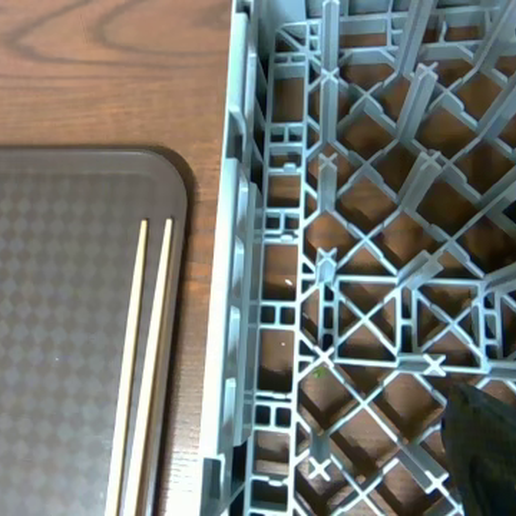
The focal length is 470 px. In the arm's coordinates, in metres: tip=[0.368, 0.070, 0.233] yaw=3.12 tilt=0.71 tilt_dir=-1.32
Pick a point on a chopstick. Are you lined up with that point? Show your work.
Chopstick: at (116, 472)
Where the gripper would land if it went straight down: (289, 391)
Offset right in the image ≈ -0.125 m
Offset up in the image ≈ -0.059 m
Image right, in the arm's axes = (cos(yaw), sin(yaw)) = (cos(3.12), sin(3.12)) = (-1.000, 0.022)
Image up, in the arm's axes = (-sin(yaw), cos(yaw)) = (-0.022, -1.000)
Move = offset right × image right + offset up × image up = -0.125 × (-1.000, 0.022) + (-0.059) × (-0.022, -1.000) = (0.126, 0.056) m
Target = tip + move = (0.368, 0.070) + (0.126, 0.056) = (0.494, 0.126) m
Distance to move = √(0.126² + 0.056²) = 0.138 m
Lined up (within 0.02 m)? 0.138 ≥ 0.02, so no
